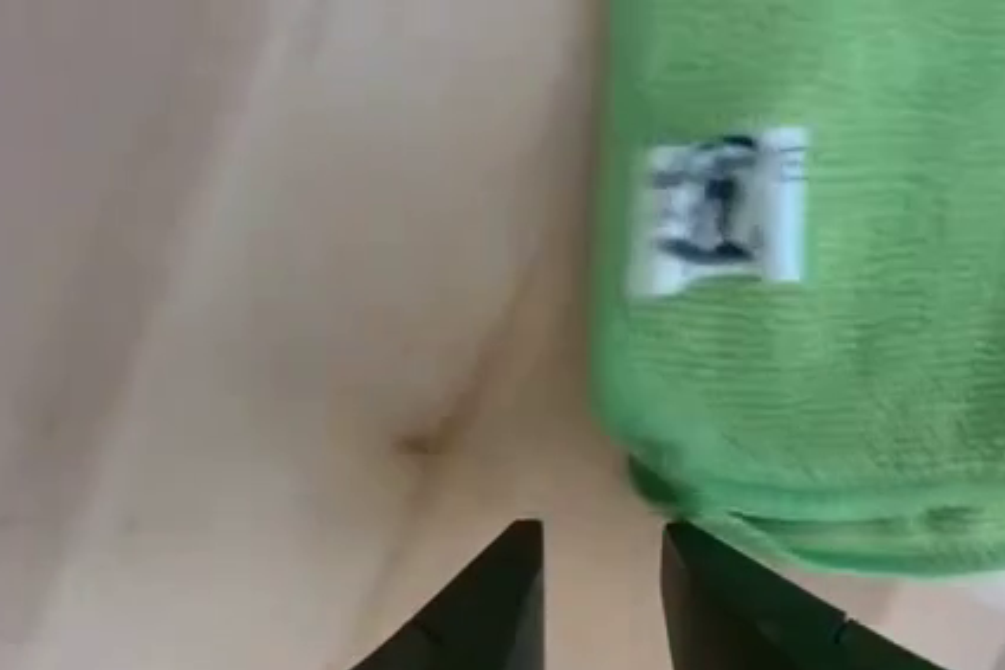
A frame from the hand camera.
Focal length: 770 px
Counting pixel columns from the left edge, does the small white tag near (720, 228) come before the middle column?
no
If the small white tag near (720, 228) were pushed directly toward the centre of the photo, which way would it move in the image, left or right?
left
